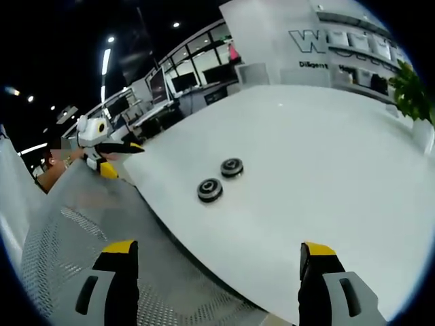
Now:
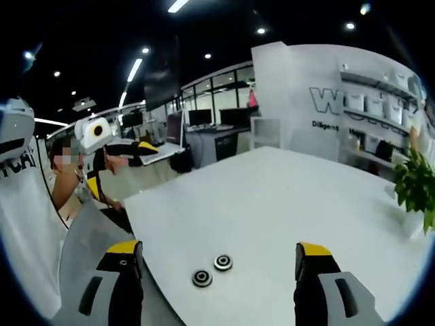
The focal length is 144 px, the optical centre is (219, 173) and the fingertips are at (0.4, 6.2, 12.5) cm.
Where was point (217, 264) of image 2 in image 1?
[224, 169]
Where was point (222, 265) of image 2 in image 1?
[231, 168]
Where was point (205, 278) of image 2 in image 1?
[213, 187]
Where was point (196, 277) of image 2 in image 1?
[202, 188]
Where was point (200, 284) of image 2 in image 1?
[208, 195]
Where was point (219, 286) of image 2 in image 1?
[229, 195]
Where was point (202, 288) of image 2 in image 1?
[209, 203]
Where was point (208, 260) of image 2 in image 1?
[213, 171]
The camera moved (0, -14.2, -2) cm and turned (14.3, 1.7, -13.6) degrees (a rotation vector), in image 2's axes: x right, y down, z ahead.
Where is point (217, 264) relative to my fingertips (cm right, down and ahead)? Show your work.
Same point in image 1: (224, 169)
Lens distortion: too large to triangulate
Depth ≈ 26.9 cm
Right of the camera ≈ -0.5 cm
Down from the camera ≈ 19.9 cm
From the fingertips = (right, down, depth) − fingertips = (-0.5, 19.9, 26.9) − (0.4, 6.2, 12.5) = (-0.9, 13.7, 14.4) cm
Would closing now pinch that exact spot? no
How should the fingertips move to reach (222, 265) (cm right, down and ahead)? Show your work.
Same point in image 1: (231, 168)
Lens distortion: too large to triangulate
Depth ≈ 26.7 cm
Right of the camera ≈ 0.7 cm
Down from the camera ≈ 20.0 cm
From the fingertips = (right, down, depth) − fingertips = (0.7, 20.0, 26.7) − (0.4, 6.2, 12.5) = (0.3, 13.8, 14.2) cm
Would closing now pinch that exact spot? no
